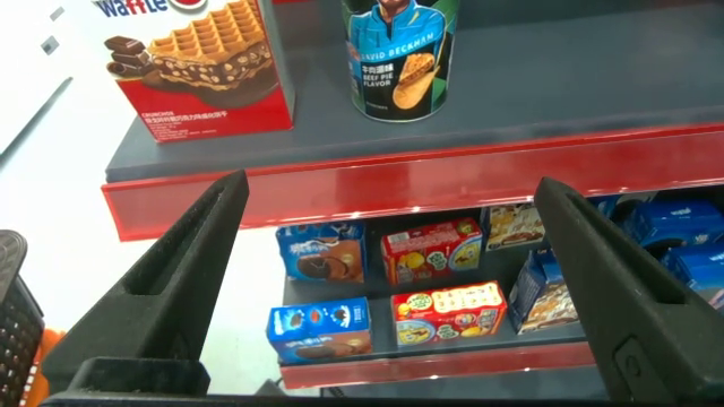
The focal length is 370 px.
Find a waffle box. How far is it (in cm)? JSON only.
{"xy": [454, 312], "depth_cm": 48.3}
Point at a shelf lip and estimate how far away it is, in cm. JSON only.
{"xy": [563, 355], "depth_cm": 52.8}
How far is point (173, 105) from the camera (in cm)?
22.8
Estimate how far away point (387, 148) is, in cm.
23.5
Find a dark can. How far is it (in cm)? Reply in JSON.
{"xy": [401, 29], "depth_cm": 19.8}
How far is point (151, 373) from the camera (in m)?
0.064
